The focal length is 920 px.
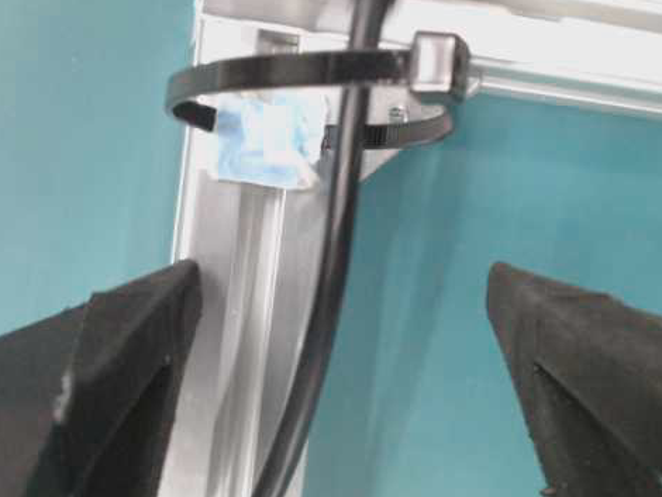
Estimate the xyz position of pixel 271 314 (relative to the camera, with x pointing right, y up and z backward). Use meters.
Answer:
(-0.012, -0.013, -0.182)

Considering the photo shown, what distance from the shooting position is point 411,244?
0.216m

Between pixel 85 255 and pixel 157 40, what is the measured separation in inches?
1.99

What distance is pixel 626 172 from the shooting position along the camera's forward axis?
22.9 centimetres

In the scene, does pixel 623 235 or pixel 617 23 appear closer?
pixel 617 23

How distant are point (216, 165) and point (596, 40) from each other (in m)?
0.086

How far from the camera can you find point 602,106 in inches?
8.57

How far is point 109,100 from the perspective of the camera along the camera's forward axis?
0.660 feet

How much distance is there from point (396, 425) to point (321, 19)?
0.095 m

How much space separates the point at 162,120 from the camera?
0.204m

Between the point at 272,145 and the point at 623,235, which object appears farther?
the point at 623,235

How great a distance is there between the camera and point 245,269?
7.12 inches

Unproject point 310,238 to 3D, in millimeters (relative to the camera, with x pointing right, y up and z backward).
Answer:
(-4, 2, -181)

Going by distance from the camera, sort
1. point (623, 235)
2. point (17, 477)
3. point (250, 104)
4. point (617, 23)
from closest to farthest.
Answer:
point (17, 477) → point (250, 104) → point (617, 23) → point (623, 235)

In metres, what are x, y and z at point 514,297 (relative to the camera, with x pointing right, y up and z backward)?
(0.028, -0.007, -0.140)

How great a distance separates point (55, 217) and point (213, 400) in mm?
56

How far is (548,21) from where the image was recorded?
19.2cm

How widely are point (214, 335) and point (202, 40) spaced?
57mm

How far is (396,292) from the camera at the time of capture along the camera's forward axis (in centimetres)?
21.5

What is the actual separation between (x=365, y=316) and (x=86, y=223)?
67mm

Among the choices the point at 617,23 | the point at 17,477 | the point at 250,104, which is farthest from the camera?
the point at 617,23

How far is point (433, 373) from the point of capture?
217mm
